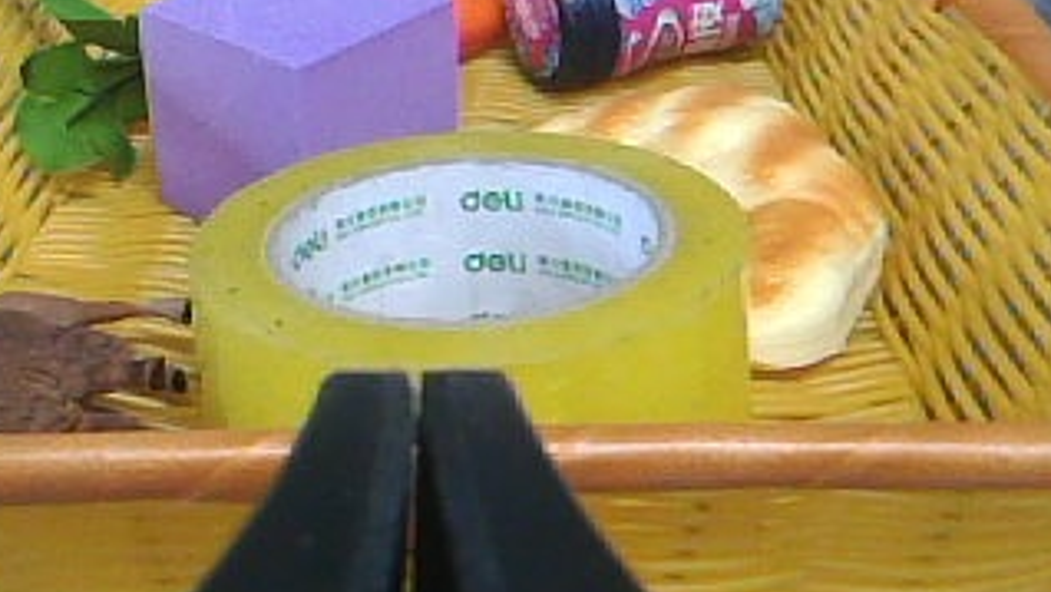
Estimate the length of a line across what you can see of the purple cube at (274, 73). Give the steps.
Real size: about 8.6 cm
Edge pixels: (149, 118), (451, 10)
Size in pixels = sqrt((451 - 149)^2 + (118 - 10)^2) = 321 px
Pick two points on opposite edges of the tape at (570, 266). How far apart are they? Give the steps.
Real size: about 10.2 cm
Edge pixels: (193, 279), (741, 274)
Size in pixels = sqrt((741 - 193)^2 + (279 - 274)^2) = 548 px
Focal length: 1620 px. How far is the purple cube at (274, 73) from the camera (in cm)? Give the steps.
Distance from the camera = focal length * real size / size in pixels = 1620 * 8.6 / 321 = 43.4 cm
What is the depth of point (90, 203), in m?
0.452
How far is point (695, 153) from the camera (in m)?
0.392
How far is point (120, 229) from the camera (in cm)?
43.7
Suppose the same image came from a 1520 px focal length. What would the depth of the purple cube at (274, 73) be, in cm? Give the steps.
Distance from the camera = focal length * real size / size in pixels = 1520 * 8.6 / 321 = 40.7 cm
